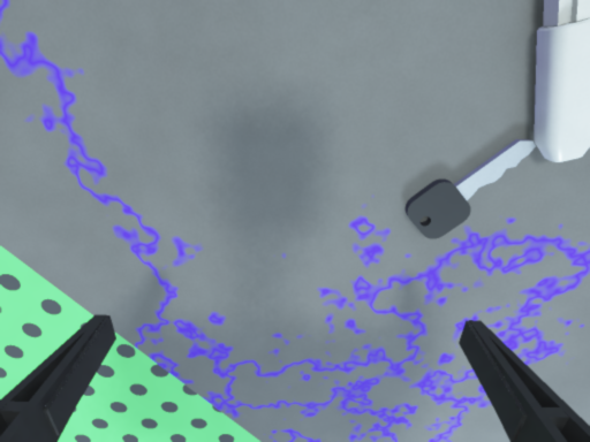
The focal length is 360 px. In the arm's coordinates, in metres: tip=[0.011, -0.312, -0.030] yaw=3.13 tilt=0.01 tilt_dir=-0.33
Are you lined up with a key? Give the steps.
Key: at (453, 198)
Spot straight below the gripper: (292, 242)
Offset right in the picture ≈ 0.057 m
Offset up in the picture ≈ 0.022 m
Picture right, in the arm's axes = (cos(yaw), sin(yaw)) = (cos(3.13), sin(3.13)) = (-1.000, 0.012)
Picture up, in the arm's axes = (-sin(yaw), cos(yaw)) = (-0.012, -1.000)
Move = offset right × picture right + offset up × picture up = 0.057 × (-1.000, 0.012) + 0.022 × (-0.012, -1.000) = (-0.057, -0.021) m
Goal = tip + move = (0.011, -0.312) + (-0.057, -0.021) = (-0.046, -0.333) m
Distance to move = √((-0.057)² + (-0.021)²) = 0.061 m
Lined up (within 0.02 m)? 0.061 ≥ 0.02, so no
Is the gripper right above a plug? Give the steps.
Plug: at (562, 81)
Spot straight below the gripper: (292, 242)
Offset right in the picture ≈ 0.076 m
Offset up in the picture ≈ 0.062 m
Picture right, in the arm's axes = (cos(yaw), sin(yaw)) = (cos(3.13), sin(3.13)) = (-1.000, 0.012)
Picture up, in the arm's axes = (-sin(yaw), cos(yaw)) = (-0.012, -1.000)
Move = offset right × picture right + offset up × picture up = 0.076 × (-1.000, 0.012) + 0.062 × (-0.012, -1.000) = (-0.077, -0.061) m
Goal = tip + move = (0.011, -0.312) + (-0.077, -0.061) = (-0.066, -0.373) m
Distance to move = √((-0.077)² + (-0.061)²) = 0.098 m
Lined up (within 0.02 m)? 0.098 ≥ 0.02, so no
